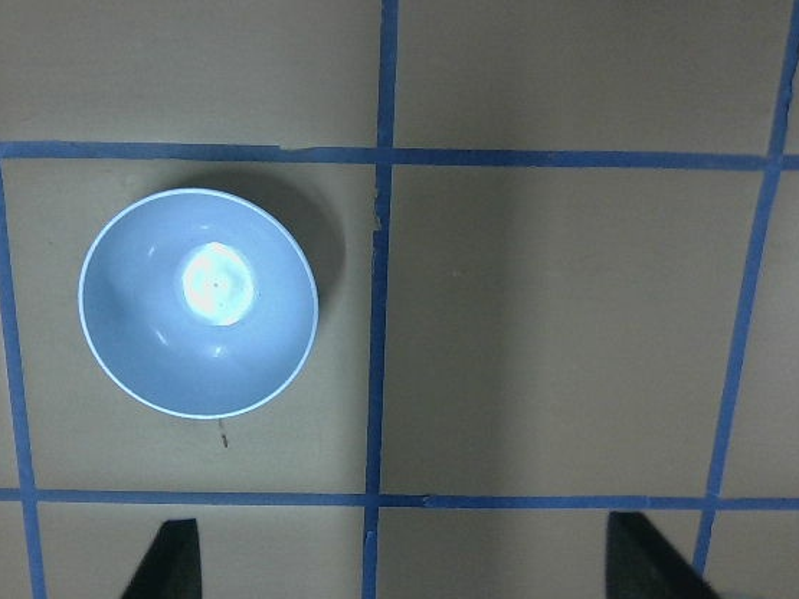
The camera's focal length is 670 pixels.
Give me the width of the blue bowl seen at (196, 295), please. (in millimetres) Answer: 135 millimetres.
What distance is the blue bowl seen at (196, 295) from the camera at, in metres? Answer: 0.428 metres.
